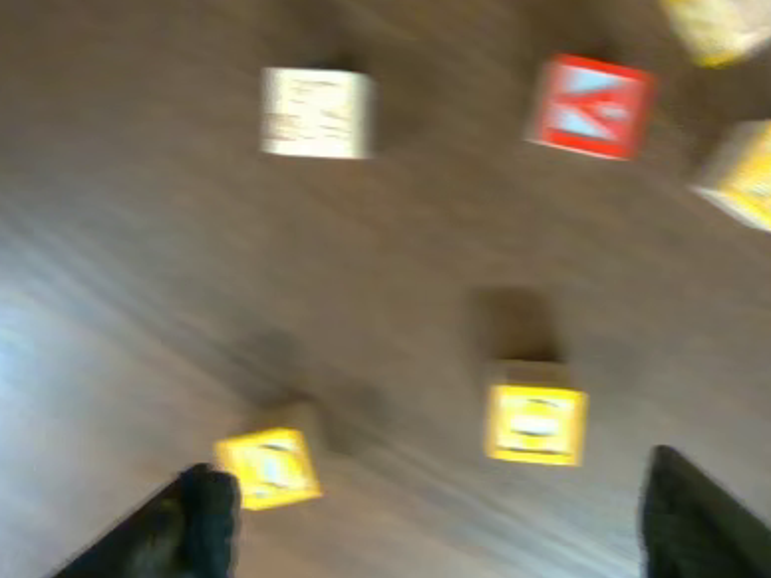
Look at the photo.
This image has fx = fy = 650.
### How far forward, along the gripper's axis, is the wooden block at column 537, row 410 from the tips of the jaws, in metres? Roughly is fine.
0.12 m.

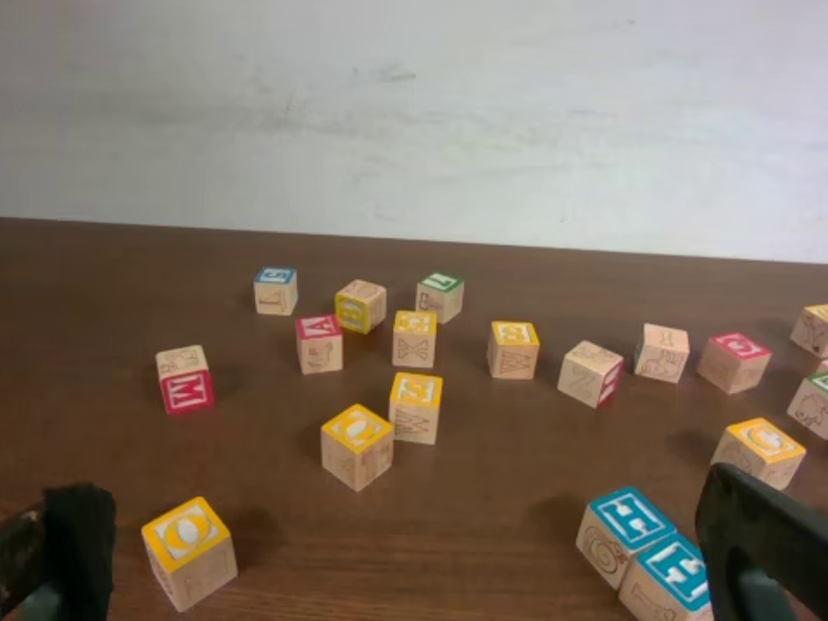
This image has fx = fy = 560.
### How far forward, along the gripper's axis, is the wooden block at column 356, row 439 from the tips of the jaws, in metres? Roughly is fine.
0.18 m.

